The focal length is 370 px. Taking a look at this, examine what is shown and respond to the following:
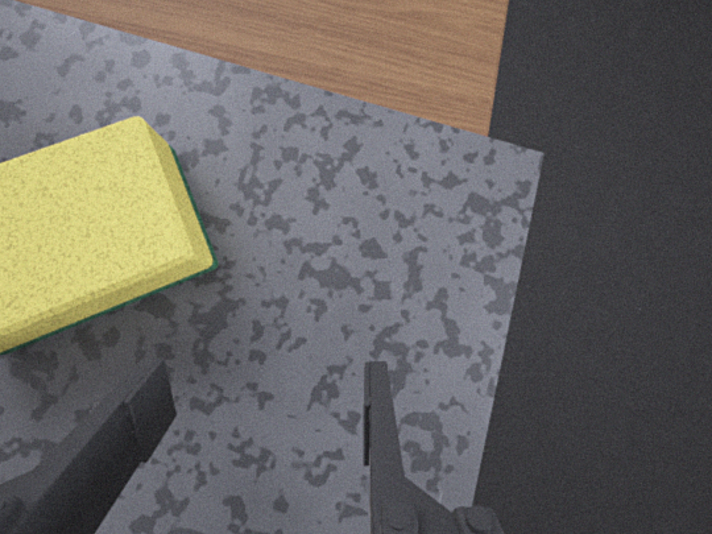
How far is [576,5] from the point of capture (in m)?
0.94

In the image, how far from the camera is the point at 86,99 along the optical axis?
0.17 m

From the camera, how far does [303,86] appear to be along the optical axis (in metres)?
0.17

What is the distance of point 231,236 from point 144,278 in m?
0.04

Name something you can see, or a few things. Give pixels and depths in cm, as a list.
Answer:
- sponge (63,239): 13.1 cm

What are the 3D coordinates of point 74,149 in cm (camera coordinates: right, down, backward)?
(-10.3, -4.4, -13.6)

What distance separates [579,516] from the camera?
787mm

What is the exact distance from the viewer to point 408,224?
16.8cm

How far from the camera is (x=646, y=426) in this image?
814 millimetres

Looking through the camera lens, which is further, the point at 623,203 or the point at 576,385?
the point at 623,203

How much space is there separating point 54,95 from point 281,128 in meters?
0.10

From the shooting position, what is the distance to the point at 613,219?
0.87 metres

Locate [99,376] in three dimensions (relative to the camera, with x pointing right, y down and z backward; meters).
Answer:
(-0.105, 0.045, -0.155)

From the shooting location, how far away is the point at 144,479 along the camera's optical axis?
5.94 inches

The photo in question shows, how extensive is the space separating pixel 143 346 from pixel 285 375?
61 millimetres

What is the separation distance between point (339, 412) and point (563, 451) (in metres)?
0.86
